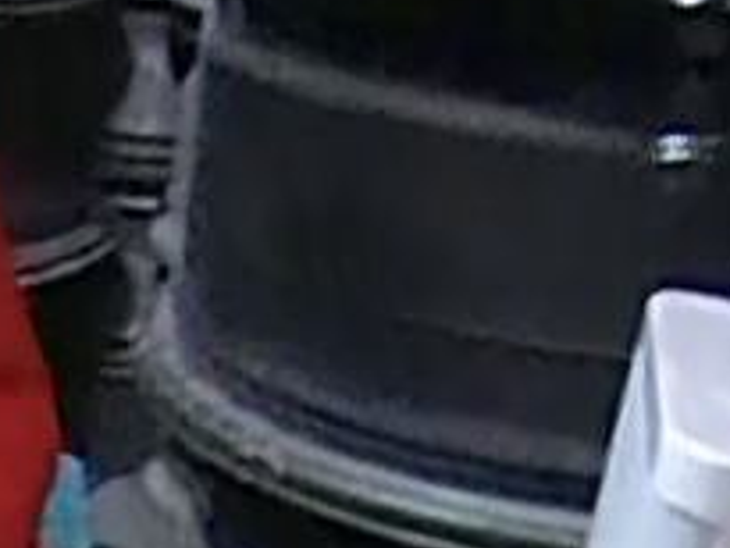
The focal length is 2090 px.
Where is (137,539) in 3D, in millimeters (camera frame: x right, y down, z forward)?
(-160, 187, 1491)

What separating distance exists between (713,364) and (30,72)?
0.83 metres

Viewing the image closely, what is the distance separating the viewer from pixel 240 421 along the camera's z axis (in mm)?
1018

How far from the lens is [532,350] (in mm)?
898

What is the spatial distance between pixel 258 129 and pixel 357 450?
1.240 feet

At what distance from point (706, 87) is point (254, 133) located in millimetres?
398

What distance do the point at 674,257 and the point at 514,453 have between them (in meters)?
0.14

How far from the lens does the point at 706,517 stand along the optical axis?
63.4cm

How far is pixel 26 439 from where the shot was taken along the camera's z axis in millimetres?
885

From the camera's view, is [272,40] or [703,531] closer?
[703,531]

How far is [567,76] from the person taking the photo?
91.1 cm

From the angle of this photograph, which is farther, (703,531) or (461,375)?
(461,375)

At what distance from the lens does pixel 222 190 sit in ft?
4.18

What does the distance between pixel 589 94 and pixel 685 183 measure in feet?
0.22

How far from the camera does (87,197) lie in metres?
1.60

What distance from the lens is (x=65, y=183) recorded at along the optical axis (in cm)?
156.4

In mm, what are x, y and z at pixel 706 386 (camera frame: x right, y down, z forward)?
(119, 39, 730)

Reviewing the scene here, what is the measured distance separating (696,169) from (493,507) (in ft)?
0.59

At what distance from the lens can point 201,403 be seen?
1042 millimetres

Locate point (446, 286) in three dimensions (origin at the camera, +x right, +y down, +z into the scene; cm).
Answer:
(3.9, 0.6, 100.8)
